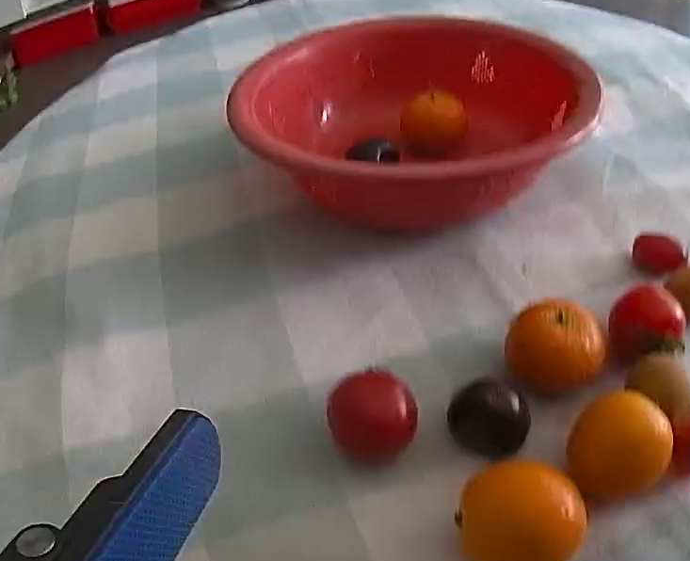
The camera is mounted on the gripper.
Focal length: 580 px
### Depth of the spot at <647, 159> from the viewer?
~31.9 centimetres

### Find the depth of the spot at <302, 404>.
~23.1 centimetres

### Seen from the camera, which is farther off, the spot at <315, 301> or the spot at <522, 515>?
the spot at <315, 301>

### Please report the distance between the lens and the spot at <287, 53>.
~34.2 centimetres

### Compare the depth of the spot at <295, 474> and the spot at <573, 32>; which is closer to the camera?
the spot at <295, 474>

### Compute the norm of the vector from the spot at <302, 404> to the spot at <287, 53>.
~22.0 centimetres

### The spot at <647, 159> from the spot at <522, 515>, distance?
~25.5 centimetres

